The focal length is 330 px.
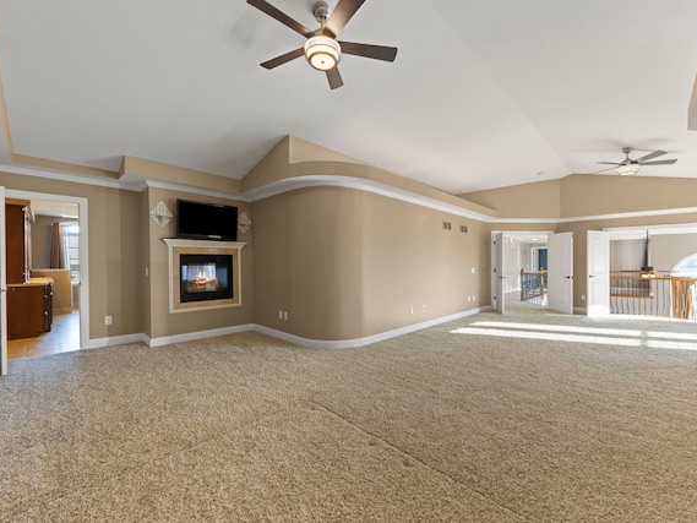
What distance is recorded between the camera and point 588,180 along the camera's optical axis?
7.84 m

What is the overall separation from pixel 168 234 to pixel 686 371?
23.6 ft

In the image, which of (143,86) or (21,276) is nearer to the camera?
(143,86)

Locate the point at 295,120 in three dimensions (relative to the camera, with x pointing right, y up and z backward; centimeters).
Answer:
(-72, 196, -465)

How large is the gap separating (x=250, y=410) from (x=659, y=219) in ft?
29.4

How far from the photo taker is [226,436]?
252 cm

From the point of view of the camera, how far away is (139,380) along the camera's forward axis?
376cm

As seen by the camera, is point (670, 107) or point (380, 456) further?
point (670, 107)

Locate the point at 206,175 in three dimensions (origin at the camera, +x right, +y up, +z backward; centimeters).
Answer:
(-232, 141, -559)

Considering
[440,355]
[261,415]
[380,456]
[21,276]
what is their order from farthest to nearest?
[21,276] > [440,355] > [261,415] > [380,456]

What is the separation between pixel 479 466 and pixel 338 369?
2156 mm

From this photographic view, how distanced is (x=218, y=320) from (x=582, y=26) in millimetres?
6176

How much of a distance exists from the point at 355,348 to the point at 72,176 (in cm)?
485

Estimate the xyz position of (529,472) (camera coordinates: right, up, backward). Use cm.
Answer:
(112, -129, -198)

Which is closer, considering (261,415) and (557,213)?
(261,415)

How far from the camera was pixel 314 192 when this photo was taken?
4.99m

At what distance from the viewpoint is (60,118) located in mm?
4014

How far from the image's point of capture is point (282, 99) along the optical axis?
4.21m

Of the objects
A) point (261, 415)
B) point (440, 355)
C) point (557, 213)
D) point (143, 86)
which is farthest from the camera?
point (557, 213)

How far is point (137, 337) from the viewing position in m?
5.53

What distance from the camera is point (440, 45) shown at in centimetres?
358

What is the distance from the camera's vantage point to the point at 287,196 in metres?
5.41

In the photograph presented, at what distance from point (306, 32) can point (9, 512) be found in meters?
3.54
